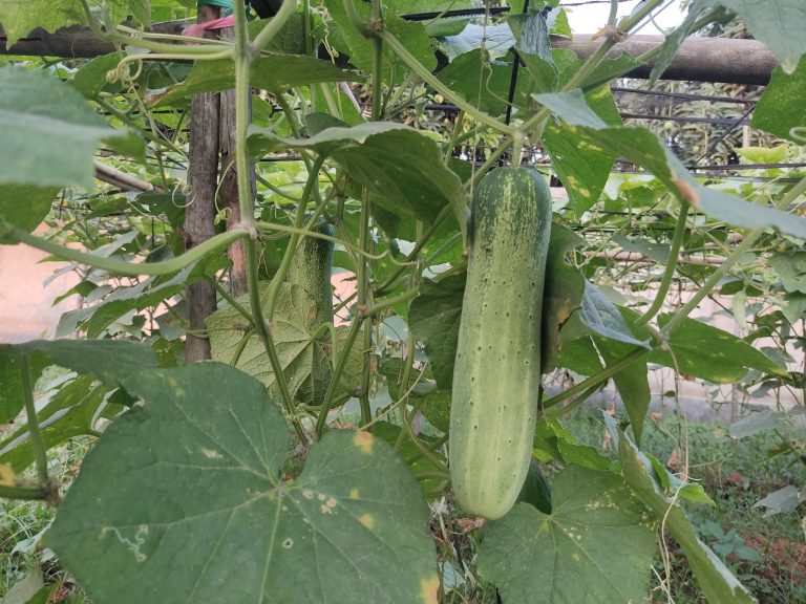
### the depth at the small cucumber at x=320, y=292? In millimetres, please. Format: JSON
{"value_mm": 975}

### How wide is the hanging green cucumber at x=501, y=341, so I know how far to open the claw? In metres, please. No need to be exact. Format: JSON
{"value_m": 0.05}

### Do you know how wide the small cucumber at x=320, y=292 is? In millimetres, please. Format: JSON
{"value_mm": 47}

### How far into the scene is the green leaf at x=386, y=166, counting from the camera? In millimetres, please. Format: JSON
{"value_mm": 709}

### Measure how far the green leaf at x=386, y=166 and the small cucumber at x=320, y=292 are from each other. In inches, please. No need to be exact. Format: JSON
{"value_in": 11}

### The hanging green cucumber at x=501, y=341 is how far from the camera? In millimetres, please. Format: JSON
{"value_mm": 691}

